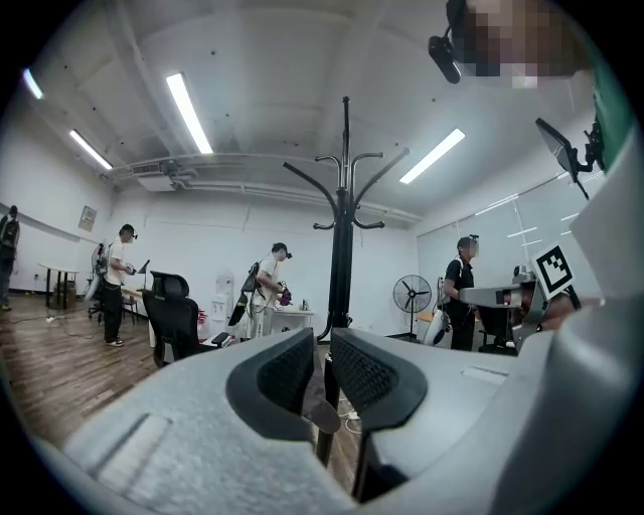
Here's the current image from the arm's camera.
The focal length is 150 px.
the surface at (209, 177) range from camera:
2.46 metres.
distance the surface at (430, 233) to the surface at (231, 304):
4.38 metres.
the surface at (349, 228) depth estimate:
0.41 metres.
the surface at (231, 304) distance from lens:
2.48 metres.
